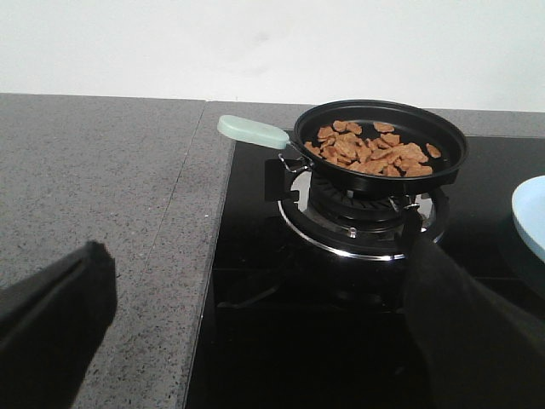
<question>Could you estimate how far the pale-green handle at 237,128 is from the camera in inches?</question>
<answer>13.6 inches</answer>
<question>What's the depth of the pan at 421,127 in this frame in inches?</question>
<answer>17.5 inches</answer>
<question>real length of the pale-green handle at 237,128 in inches?</question>
<answer>2.5 inches</answer>
<question>depth from camera for the plate at 529,196
Give it in inches.</question>
<answer>17.5 inches</answer>
